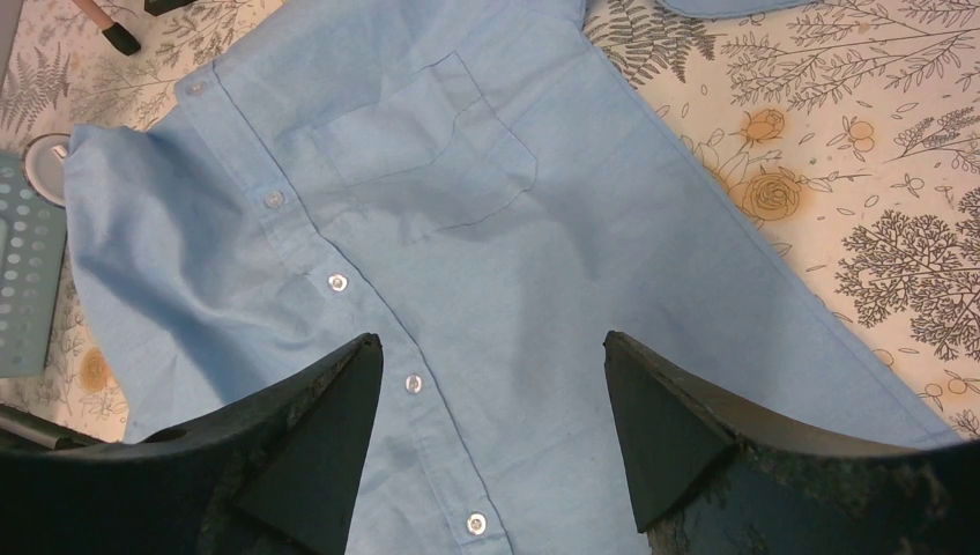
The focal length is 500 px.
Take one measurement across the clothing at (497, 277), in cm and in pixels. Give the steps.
True size: about 38.2 cm
Opposite edges: (75, 277), (795, 277)
Size in pixels = 795 - 75 = 720 px
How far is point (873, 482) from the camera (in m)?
0.045
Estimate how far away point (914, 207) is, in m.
0.240
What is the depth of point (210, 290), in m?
0.297
